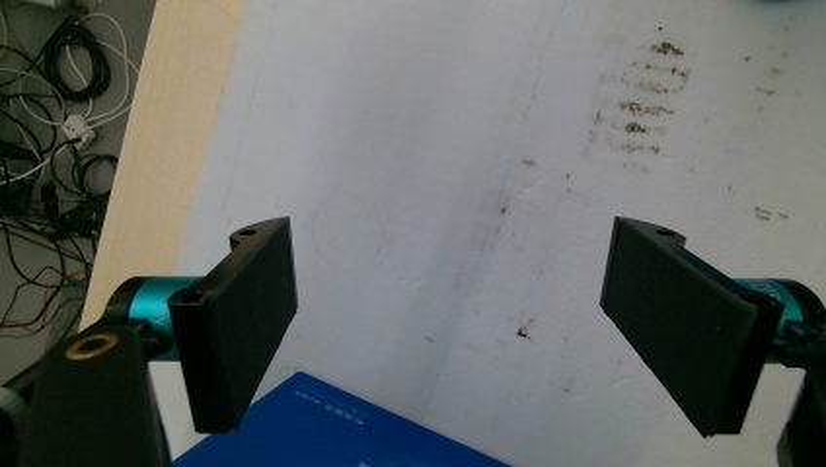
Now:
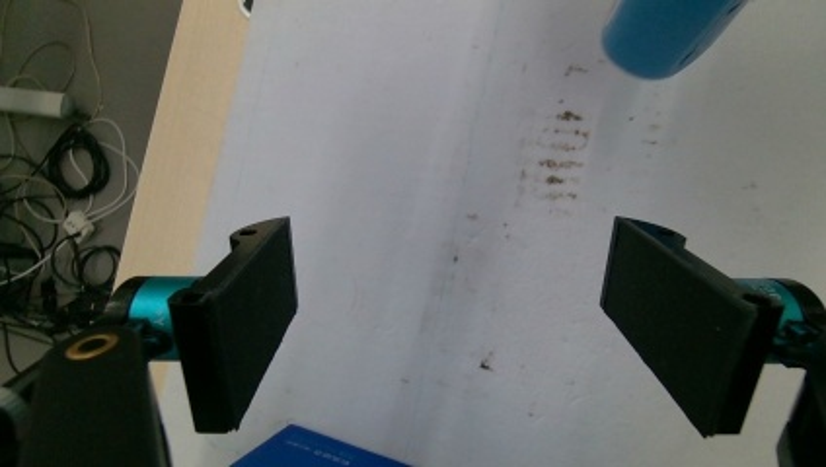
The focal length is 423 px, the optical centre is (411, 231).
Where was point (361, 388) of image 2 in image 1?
[380, 342]
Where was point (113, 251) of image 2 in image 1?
[115, 162]
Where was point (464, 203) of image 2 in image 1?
[521, 145]
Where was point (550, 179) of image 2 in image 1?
[630, 127]
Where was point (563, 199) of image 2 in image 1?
[643, 152]
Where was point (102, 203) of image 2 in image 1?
[102, 109]
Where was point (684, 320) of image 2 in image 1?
on the gripper
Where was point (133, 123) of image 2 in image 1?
[135, 22]
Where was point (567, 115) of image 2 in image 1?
[665, 48]
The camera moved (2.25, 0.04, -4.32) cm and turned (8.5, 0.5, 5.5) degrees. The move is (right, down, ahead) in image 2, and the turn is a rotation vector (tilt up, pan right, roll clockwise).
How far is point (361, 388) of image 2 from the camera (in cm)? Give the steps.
Match in image 1: (380, 342)
Lens distortion: small
With the camera's turn undone = (380, 342) rotated by (-8.5, -0.5, -5.5) degrees = (389, 415)
Shift in x = 389 − 361 = 28 px
Pixels from centre = 389 − 411 = -22 px
Depth = (focal length × move right − pixels from centre × move ahead) ÷ shift = (423 × 2.25 − (-22) × (-4.32)) ÷ 28 = (951.75 − 95.04) ÷ 28 = 856.71 ÷ 28 = 30.6 cm
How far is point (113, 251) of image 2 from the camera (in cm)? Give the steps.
Match in image 1: (115, 162)
Lens distortion: small
With the camera's turn undone = (115, 162) rotated by (-8.5, -0.5, -5.5) degrees = (110, 254)
Shift in x = 110 − 113 = -3 px, too small to triangulate
Estimated depth ≈ 112.0 cm
